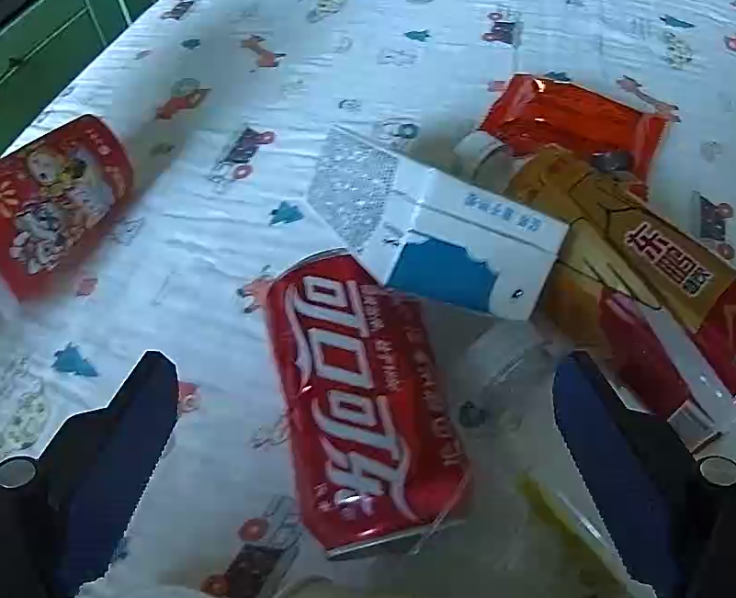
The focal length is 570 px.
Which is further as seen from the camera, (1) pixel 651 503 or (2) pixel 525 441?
(2) pixel 525 441

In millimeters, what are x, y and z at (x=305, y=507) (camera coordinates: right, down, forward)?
(-21, 72, 183)

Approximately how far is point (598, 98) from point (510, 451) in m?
0.193

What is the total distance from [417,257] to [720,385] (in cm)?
12.3

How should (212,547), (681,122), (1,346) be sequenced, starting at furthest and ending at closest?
1. (681,122)
2. (1,346)
3. (212,547)

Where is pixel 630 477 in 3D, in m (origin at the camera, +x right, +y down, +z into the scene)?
(0.042, 0.030, 0.083)

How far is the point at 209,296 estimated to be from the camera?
28.7 cm

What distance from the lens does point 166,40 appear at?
0.413 m

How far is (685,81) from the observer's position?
34.1 centimetres

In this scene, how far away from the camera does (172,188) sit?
0.327 metres

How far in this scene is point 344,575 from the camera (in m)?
0.215

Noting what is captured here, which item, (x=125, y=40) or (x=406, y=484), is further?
(x=125, y=40)

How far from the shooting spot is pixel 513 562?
0.198 meters

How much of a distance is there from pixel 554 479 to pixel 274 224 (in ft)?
0.640

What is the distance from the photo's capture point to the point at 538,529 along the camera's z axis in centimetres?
19.7

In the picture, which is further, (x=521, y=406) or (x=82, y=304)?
(x=82, y=304)

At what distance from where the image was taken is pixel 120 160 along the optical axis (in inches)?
11.72

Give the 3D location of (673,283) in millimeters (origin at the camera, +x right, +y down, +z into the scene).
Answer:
(117, -2, 196)

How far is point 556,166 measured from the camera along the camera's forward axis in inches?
9.18

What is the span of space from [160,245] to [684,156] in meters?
0.322

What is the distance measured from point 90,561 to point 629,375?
202 millimetres

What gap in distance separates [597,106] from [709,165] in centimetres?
9.6

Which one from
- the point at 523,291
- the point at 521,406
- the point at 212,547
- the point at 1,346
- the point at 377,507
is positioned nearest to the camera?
the point at 377,507
